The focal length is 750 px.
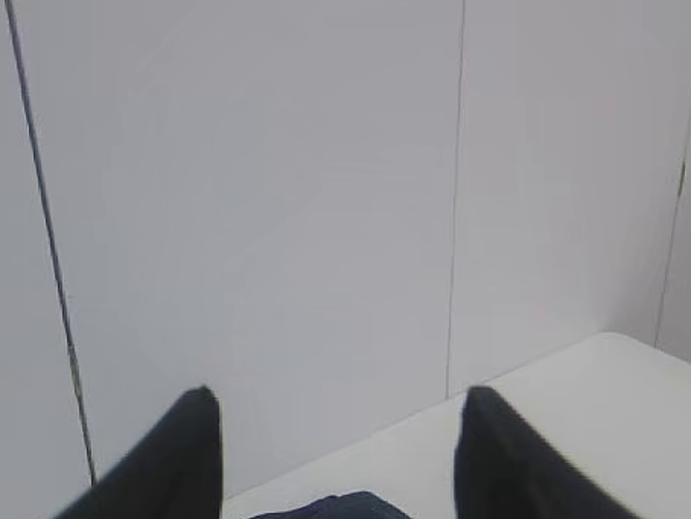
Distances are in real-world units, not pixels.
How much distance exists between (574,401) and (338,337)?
254 millimetres

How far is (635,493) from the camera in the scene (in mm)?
613

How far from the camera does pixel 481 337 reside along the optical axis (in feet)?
2.38

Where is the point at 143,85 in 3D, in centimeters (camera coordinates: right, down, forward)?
(-12.5, -10.7, 45.8)

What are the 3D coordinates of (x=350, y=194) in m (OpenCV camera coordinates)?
(0.004, -0.051, 0.578)

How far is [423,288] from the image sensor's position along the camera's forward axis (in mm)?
658

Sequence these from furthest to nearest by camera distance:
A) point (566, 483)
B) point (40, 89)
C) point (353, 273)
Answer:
point (353, 273) → point (40, 89) → point (566, 483)

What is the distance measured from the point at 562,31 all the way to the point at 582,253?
23.1cm

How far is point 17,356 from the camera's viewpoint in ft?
1.55

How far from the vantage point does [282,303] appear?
0.58m

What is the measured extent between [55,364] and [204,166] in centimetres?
16.3

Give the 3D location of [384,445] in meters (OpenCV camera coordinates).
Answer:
(0.035, 0.166, 0.678)

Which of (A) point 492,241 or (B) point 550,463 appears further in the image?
(A) point 492,241

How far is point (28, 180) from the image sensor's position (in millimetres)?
438

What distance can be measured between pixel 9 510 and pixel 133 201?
0.748ft

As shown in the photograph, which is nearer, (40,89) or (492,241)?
(40,89)

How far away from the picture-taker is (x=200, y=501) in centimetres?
10.3

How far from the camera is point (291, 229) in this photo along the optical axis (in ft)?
1.83

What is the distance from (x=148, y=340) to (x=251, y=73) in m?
0.20

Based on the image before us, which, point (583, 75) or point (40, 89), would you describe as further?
point (583, 75)

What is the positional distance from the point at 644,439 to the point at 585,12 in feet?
1.22

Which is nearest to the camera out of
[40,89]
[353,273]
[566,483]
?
[566,483]

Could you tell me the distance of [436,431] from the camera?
692 mm
